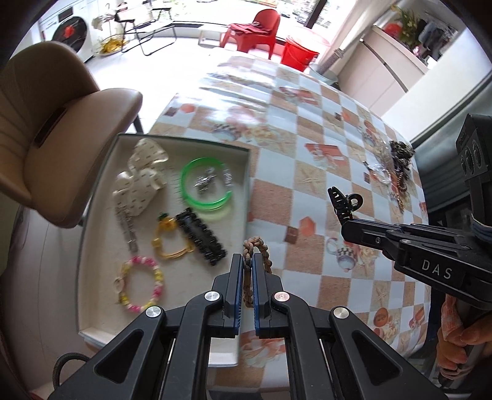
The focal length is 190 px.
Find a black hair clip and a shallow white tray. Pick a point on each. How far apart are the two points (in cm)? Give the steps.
Black hair clip: at (201, 237), depth ~ 23.3 cm
Shallow white tray: at (92, 246), depth ~ 19.1 cm
Difference in the image plane ~ 15.4 cm
Depth difference = 23.3 - 19.1 = 4.2 cm
Distance = sqrt(difference in the image plane**2 + depth difference**2) = sqrt(15.4**2 + 4.2**2) = 16.0 cm
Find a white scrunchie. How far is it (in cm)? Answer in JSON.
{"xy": [140, 182], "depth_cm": 20.5}
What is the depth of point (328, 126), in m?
0.391
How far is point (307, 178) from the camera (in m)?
0.323
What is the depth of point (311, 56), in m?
1.203
